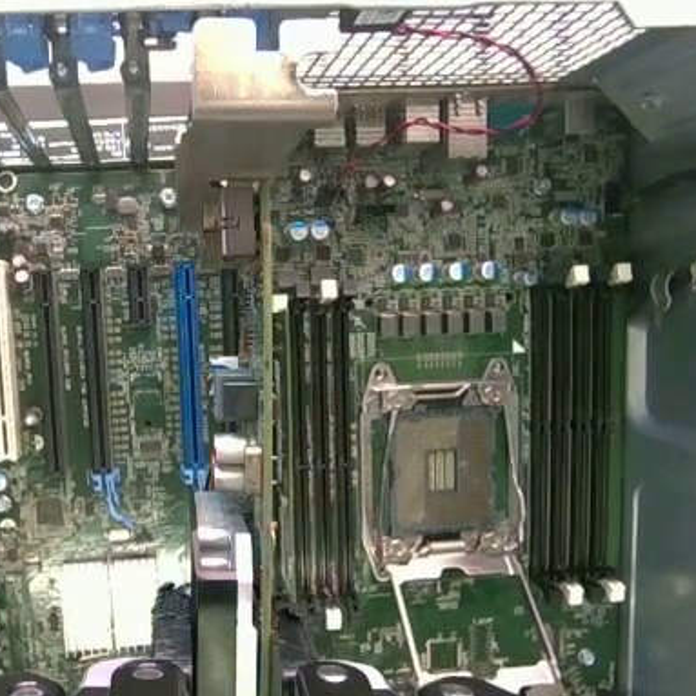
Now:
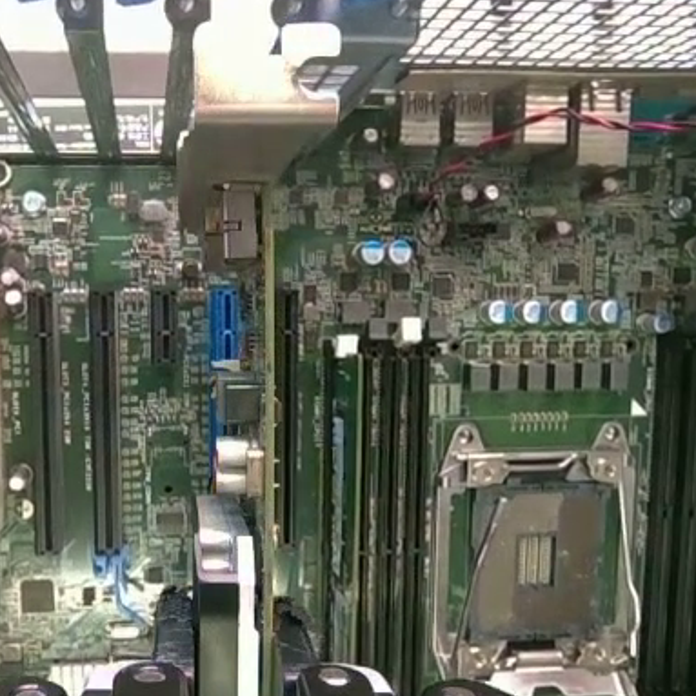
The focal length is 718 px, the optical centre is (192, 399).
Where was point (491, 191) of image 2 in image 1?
[389, 180]
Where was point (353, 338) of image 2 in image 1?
[284, 297]
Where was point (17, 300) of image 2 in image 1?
[25, 279]
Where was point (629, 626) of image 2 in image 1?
[518, 519]
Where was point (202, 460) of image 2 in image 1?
[174, 399]
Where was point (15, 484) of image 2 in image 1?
[29, 422]
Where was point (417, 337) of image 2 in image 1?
[334, 294]
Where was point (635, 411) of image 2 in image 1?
[515, 349]
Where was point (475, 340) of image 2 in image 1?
[385, 297]
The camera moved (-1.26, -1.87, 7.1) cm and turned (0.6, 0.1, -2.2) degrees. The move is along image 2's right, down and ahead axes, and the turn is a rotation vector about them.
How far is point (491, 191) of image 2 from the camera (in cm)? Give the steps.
Same point in image 1: (389, 180)
Lens distortion: small
Without the rotation = (389, 180) rotated by (-0.6, -0.1, 2.2) degrees = (395, 196)
Shift in x = 395 - 491 = -96 px
Pixels from centre = 395 - 192 = 203 px
Depth = (focal length * move right - pixels from centre * move ahead) / shift = (718 * (-1.26) - 203 * 7.1) / (-96) = (-904.68 - 1441.3) / (-96) = -2345.98 / (-96) = 24.4 cm
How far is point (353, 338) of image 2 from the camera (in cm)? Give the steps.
Same point in image 1: (284, 297)
Lens distortion: small
Without the rotation = (284, 297) rotated by (-0.6, -0.1, 2.2) degrees = (286, 308)
Shift in x = 286 - 353 = -67 px
Pixels from centre = 286 - 192 = 94 px
Depth = (focal length * move right - pixels from centre * move ahead) / shift = (718 * (-1.26) - 94 * 7.1) / (-67) = (-904.68 - 667.4) / (-67) = -1572.08 / (-67) = 23.5 cm
